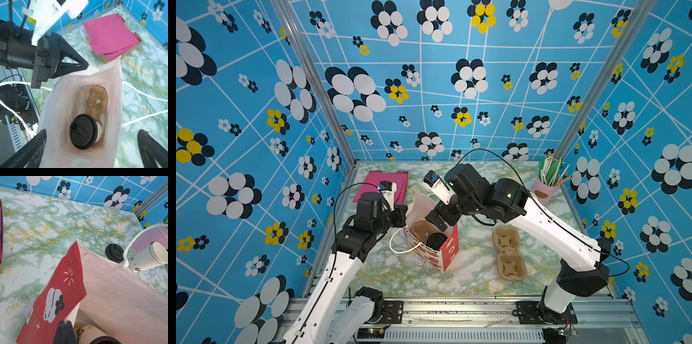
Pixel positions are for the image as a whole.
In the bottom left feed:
Check whether the distance from the camera to the surface at column 43, row 259 is below 0.2 metres.
no

If I'm looking through this camera, how far away is the surface at column 146, row 220?
about 0.875 metres

Compute the depth of the surface at column 149, row 181 in camera coordinates.
about 0.711 metres

Taking depth into account, what's the distance between the loose black lid at column 115, row 252 and the surface at column 51, row 333?
about 0.465 metres

What's the depth to the surface at column 4, row 320?
about 0.253 metres

Is the surface at column 127, row 194 or is the loose black lid at column 115, row 252 the farther one from the camera?
the surface at column 127, row 194

